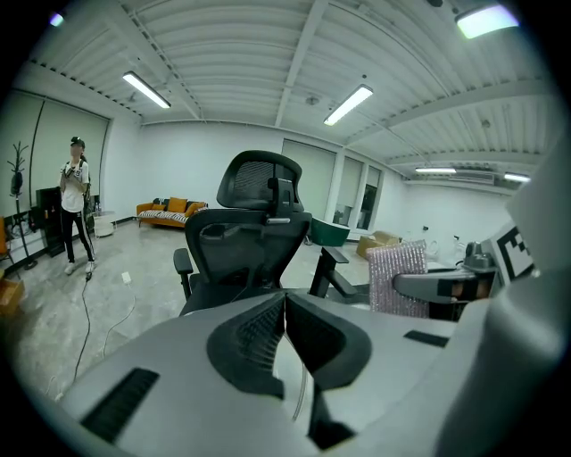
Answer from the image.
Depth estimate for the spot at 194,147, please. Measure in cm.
Depth: 264.9 cm.
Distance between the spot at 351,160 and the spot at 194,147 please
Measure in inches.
About 170.0 in.
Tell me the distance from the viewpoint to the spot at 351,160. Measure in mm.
I'd say 3610 mm.
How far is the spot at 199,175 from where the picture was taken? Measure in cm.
285.0 cm from the camera.
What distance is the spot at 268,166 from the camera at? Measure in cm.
40.3 cm, roughly.
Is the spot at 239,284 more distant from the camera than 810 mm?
Nope.
